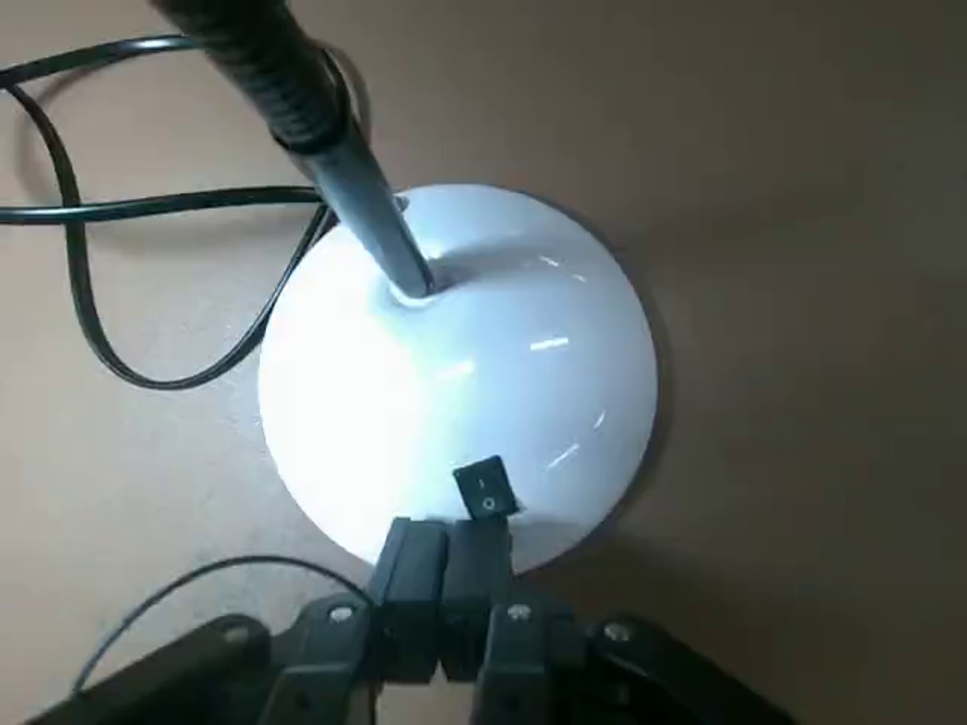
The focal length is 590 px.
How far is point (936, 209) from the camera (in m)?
0.207
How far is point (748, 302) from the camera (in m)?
0.208
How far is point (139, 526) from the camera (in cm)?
21.3
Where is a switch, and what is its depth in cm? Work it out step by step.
Pixel: (484, 490)
Opposite edges: (463, 499), (508, 483)
Size in the image = sqrt((508 - 463)^2 + (499 - 483)^2) = 48 px
Real size: about 1.5 cm
Depth = focal length * real size / size in the image = 590 * 1.5 / 48 = 18.4 cm
